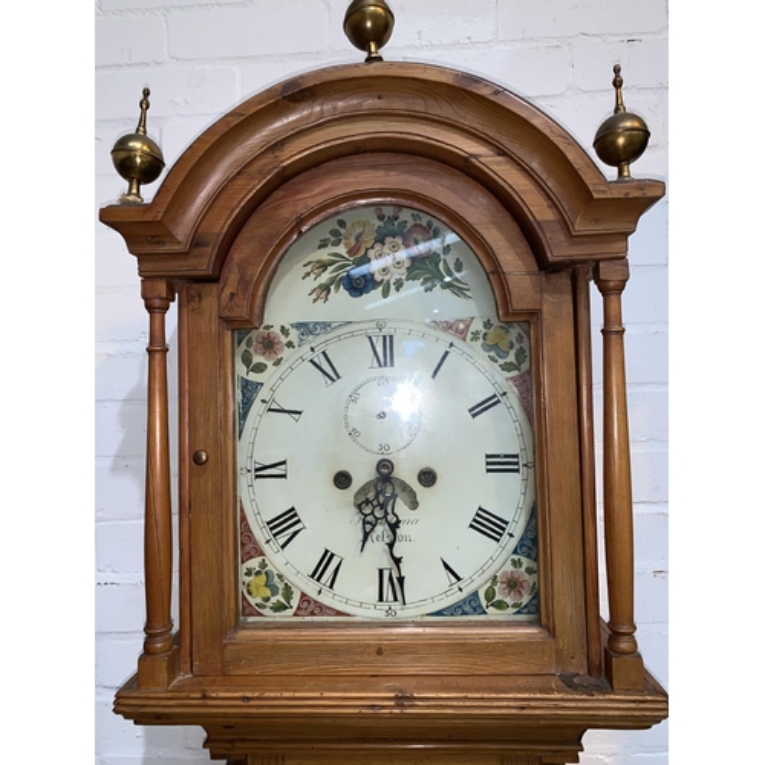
From the viewpoint of this photo, the longcase clock near column 389, row 429 is 100 centimetres away.
From the viewpoint of this photo, the surface at column 311, row 248 is 102 centimetres away.
From the viewpoint of this photo, the arched molding near column 400, row 127 is 96 centimetres away.
From the viewpoint of this photo, the clock dial near column 387, row 464 is 100 centimetres away.
From the viewpoint of this photo, the turned wooden pillar near column 617, row 487 is 94 centimetres away.
From the viewpoint of this photo, the minute hand near column 392, row 525 is 99 centimetres away.
Relative to the camera, the surface at column 513, row 363 sits at a depth of 100 centimetres.
